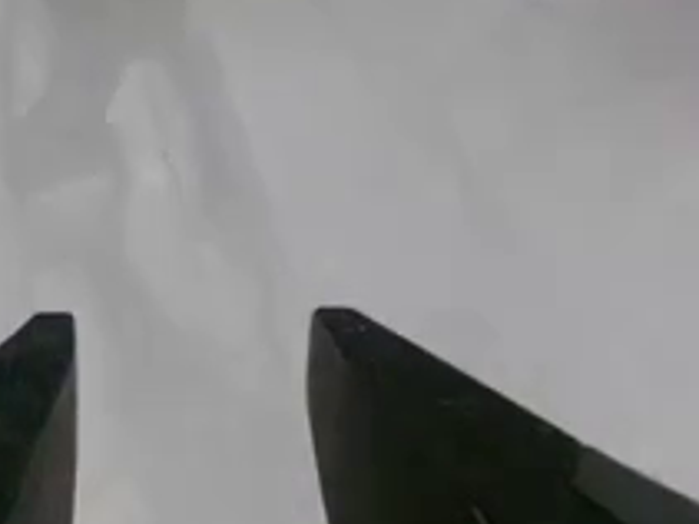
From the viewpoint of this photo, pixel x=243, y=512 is 0.212m away.
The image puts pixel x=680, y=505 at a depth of 0.074m.
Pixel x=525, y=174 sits 0.295m from the camera.
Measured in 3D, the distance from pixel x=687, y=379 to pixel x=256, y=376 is 0.089m.
